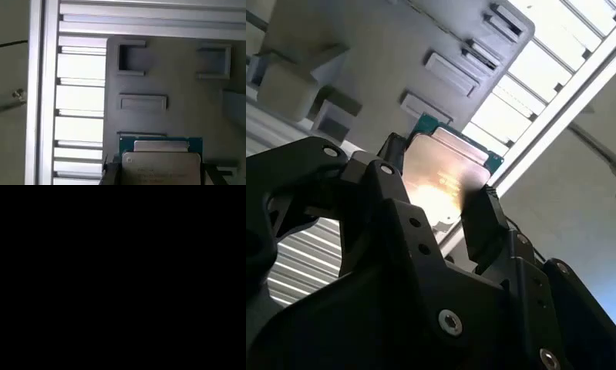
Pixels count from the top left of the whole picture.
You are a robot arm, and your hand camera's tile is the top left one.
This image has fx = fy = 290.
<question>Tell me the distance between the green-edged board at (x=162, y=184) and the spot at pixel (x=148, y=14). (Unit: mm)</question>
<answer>About 244 millimeters</answer>
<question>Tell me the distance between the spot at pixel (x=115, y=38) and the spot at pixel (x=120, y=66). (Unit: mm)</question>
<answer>About 45 millimeters</answer>
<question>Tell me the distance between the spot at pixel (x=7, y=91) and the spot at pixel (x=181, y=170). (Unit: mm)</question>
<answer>About 1183 millimeters</answer>
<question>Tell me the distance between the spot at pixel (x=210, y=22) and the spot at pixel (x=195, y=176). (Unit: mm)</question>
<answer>About 244 millimeters</answer>
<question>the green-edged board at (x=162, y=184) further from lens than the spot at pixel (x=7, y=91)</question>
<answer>No</answer>
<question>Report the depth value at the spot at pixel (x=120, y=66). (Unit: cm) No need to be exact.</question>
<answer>About 33 centimeters</answer>
